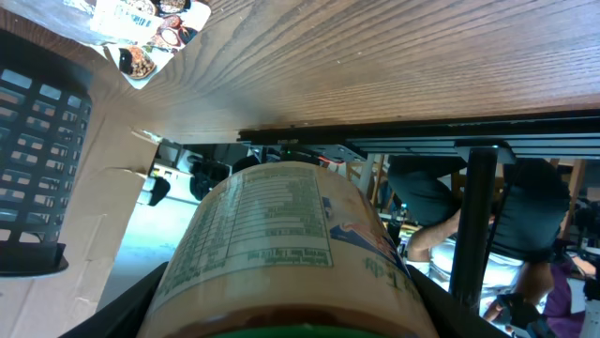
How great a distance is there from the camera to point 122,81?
452 millimetres

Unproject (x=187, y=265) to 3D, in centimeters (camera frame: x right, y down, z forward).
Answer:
(-2.5, 2.3, 7.0)

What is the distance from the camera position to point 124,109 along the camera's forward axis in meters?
0.647

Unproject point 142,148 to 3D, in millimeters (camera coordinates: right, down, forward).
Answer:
(-455, -56, 893)

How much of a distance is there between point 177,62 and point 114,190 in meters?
0.648

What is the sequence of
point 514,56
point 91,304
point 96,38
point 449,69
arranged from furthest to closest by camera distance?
1. point 91,304
2. point 96,38
3. point 449,69
4. point 514,56

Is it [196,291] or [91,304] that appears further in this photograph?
[91,304]

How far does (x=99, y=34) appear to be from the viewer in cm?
24.1

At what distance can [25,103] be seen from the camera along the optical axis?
375mm

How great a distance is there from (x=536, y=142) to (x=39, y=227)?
1.863ft

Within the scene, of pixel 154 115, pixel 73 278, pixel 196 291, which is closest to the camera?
pixel 196 291

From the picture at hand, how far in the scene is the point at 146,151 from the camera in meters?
0.905

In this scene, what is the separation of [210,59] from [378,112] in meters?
0.184

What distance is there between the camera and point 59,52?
1.302 ft

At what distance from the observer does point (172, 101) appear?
494 millimetres

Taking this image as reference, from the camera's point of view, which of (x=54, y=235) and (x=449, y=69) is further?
(x=54, y=235)

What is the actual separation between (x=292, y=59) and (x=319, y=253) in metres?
0.231

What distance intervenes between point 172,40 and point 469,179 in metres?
0.306

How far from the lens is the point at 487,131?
0.898ft

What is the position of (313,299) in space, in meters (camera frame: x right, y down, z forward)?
(0.003, 0.025, 0.057)

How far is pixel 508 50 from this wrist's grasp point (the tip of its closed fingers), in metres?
0.192

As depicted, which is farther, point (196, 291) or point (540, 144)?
point (540, 144)

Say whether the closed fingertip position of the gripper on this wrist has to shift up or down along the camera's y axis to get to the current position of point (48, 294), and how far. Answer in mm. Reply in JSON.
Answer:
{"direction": "down", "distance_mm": 269}

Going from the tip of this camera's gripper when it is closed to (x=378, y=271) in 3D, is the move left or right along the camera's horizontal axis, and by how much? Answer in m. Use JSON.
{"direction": "right", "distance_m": 0.018}

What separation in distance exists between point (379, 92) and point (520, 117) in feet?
0.394

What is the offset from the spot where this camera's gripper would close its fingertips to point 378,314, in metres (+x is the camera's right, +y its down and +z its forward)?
(0.016, -0.007, -0.037)

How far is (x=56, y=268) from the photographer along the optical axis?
410mm
